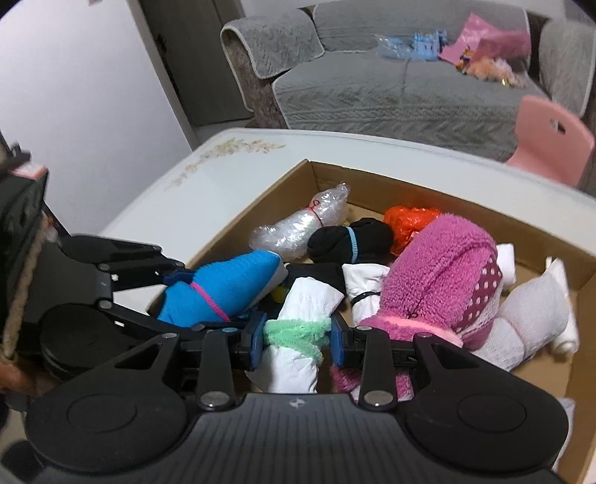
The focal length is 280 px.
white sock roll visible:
yep
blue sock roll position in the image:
(223,286)
